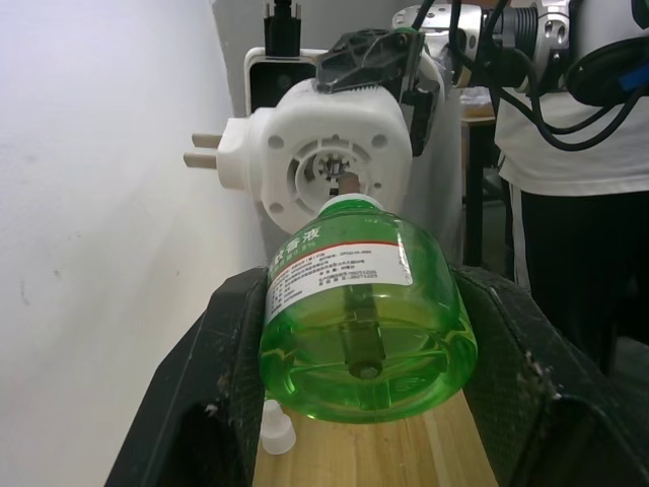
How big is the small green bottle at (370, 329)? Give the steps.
Physical size: about 4.3 cm
Endpoints: (359, 422), (385, 212)
Apparent size = sqrt((385 - 359)^2 + (422 - 212)^2) = 212 px
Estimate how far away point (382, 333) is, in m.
0.069
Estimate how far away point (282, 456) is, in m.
0.349
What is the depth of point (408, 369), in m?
0.075
